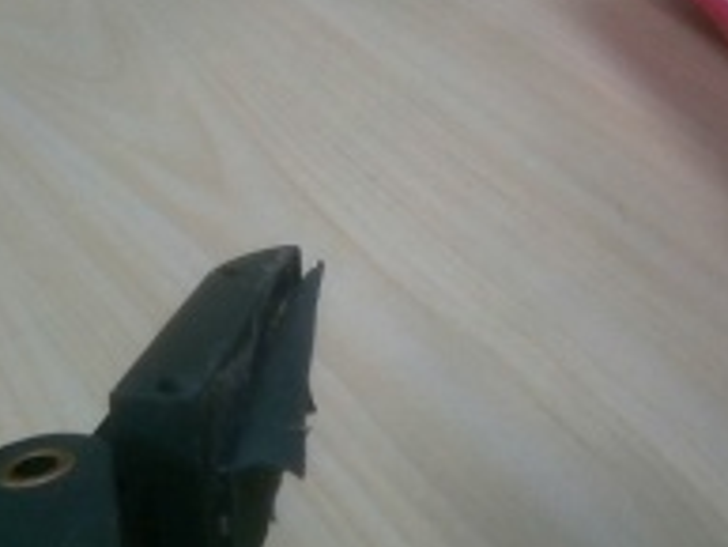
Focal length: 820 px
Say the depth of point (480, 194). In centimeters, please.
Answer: 16.4 centimeters
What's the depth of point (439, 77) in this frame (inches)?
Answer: 7.2 inches
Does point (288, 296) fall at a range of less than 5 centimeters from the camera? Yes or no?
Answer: No
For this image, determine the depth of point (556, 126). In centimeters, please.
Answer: 17.0 centimeters
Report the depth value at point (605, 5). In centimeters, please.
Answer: 18.8 centimeters
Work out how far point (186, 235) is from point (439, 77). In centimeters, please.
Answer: 6.5 centimeters
